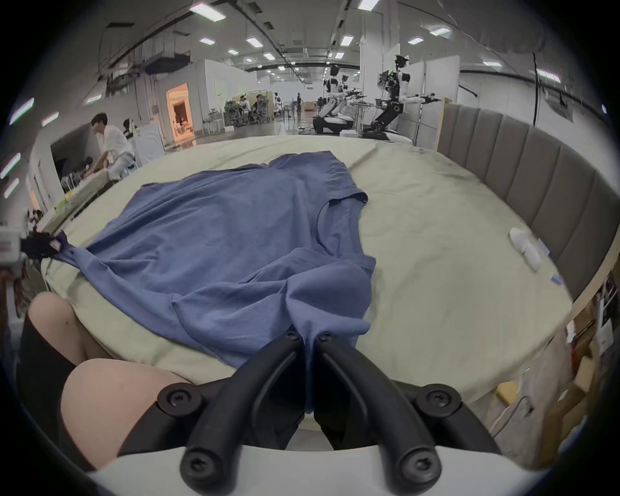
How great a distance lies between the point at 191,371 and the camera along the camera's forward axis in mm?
121

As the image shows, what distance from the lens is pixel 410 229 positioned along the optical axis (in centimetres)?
27.5

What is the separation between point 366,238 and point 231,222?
0.202 m

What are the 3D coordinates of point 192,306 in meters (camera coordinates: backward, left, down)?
(-0.146, 0.111, 0.055)

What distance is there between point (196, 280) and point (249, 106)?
7.546 m

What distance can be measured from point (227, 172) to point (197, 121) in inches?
301.37

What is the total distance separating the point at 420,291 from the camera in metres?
0.189

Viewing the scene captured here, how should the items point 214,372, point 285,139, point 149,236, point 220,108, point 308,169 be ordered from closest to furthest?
point 214,372 → point 149,236 → point 308,169 → point 285,139 → point 220,108

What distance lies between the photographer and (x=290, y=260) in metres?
0.184

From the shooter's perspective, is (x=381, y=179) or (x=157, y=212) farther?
(x=381, y=179)

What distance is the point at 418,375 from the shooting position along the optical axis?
0.400 feet

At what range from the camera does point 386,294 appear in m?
0.187

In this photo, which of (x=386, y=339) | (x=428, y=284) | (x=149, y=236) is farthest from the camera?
(x=149, y=236)

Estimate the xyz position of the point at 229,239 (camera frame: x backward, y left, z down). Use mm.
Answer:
(-240, 111, -13)

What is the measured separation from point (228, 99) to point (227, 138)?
9.841 feet

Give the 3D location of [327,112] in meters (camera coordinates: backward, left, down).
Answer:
(-3.179, -0.364, -2.866)

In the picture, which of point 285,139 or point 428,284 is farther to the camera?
point 285,139

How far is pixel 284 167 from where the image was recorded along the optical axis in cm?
43.4

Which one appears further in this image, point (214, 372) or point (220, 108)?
point (220, 108)

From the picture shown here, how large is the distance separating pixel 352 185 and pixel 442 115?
106.7 cm

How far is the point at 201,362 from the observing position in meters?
0.127

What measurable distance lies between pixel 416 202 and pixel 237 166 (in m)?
0.494

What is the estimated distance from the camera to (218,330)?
0.428 feet
